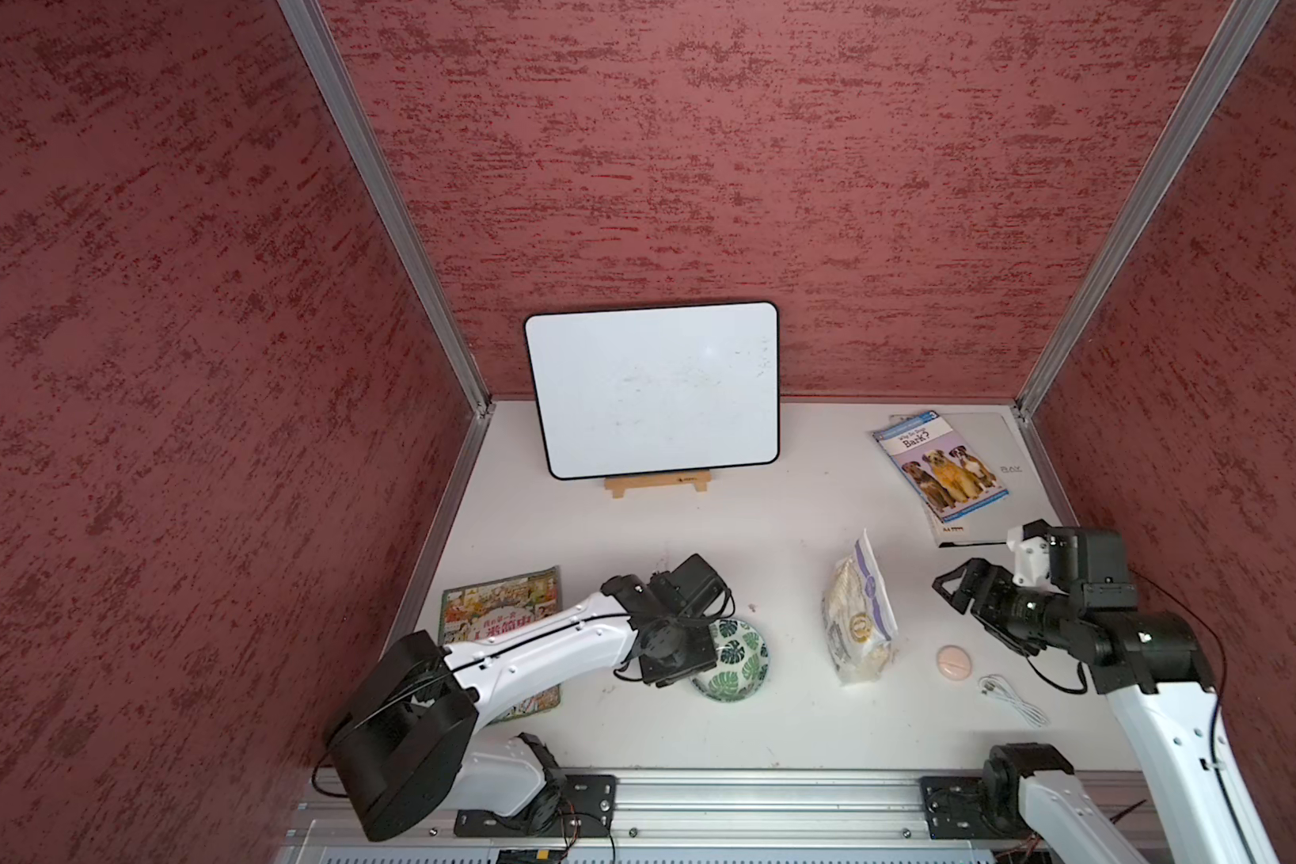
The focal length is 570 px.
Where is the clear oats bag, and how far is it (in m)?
(861, 626), 0.767 m
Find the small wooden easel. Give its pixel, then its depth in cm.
(701, 480), 106.9 cm
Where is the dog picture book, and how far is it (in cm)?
(955, 485), 106.4 cm
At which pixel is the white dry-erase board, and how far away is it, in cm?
(631, 391), 97.5 cm
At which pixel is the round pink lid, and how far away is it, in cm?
(954, 661), 87.1 cm
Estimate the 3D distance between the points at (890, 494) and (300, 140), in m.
1.053
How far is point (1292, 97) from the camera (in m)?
0.692
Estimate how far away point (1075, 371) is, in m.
1.112
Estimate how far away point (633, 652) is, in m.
0.604
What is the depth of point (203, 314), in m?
0.608
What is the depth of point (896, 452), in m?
1.118
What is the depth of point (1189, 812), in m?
0.420
